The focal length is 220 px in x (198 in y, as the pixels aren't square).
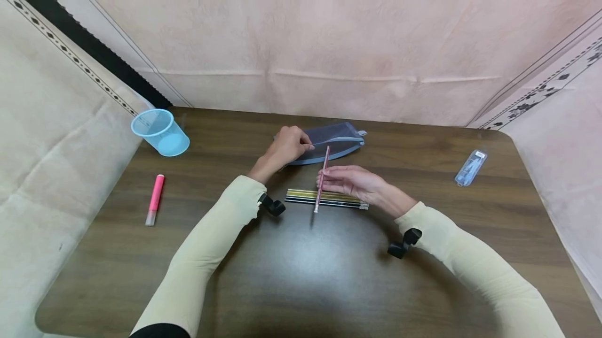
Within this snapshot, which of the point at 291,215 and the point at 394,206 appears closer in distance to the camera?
the point at 394,206

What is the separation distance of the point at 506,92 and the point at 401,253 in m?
0.498

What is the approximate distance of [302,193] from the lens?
1.709 feet

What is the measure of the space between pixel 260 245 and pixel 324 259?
5.27 inches

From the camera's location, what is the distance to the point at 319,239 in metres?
0.465

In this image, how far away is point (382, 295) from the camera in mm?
414

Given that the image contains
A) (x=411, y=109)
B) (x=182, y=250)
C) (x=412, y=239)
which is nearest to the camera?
(x=182, y=250)

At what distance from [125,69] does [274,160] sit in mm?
431

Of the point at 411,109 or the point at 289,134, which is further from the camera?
the point at 411,109

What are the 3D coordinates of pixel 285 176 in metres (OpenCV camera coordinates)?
(-0.041, 0.020, 0.545)

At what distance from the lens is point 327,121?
642mm

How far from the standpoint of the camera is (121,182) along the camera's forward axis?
1.768 feet

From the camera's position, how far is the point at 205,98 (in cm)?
61.2

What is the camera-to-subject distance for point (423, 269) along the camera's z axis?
1.448 feet

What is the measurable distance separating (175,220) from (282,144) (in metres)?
0.303

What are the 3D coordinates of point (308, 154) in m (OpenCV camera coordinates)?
(0.016, -0.042, 0.578)

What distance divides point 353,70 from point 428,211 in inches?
13.66

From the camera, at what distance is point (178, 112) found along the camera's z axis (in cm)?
66.8

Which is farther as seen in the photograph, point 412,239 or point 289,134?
point 289,134

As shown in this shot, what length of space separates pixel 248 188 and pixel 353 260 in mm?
261

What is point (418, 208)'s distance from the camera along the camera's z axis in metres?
0.379

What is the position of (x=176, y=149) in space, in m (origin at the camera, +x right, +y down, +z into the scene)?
(-0.332, -0.056, 0.586)

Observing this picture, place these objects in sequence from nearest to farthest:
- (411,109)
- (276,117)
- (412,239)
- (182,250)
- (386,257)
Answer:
1. (182,250)
2. (412,239)
3. (386,257)
4. (411,109)
5. (276,117)
